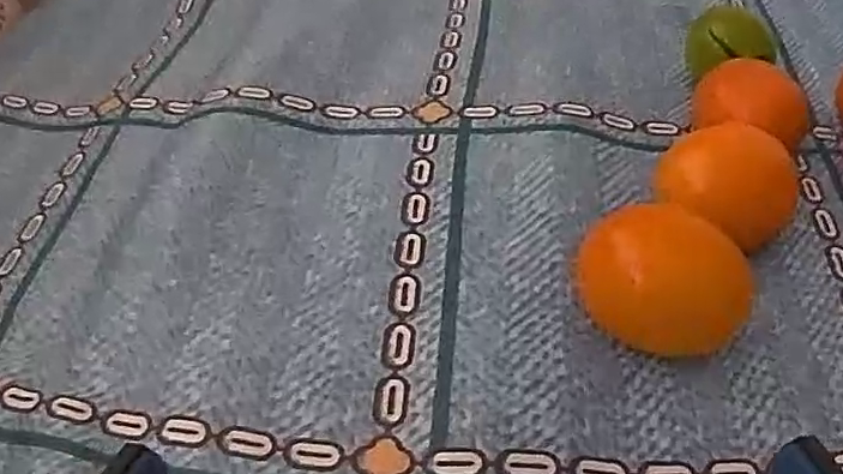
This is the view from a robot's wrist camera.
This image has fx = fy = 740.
If this photo were cut into a left photo and a right photo, which one, right or left, would the large orange seen at (658,275) mostly be missing from?

Left.

Suppose a toy car drives from the large orange seen at (658,275) straight to the photo's left side. Does it have to cross the middle of the photo?

Yes.

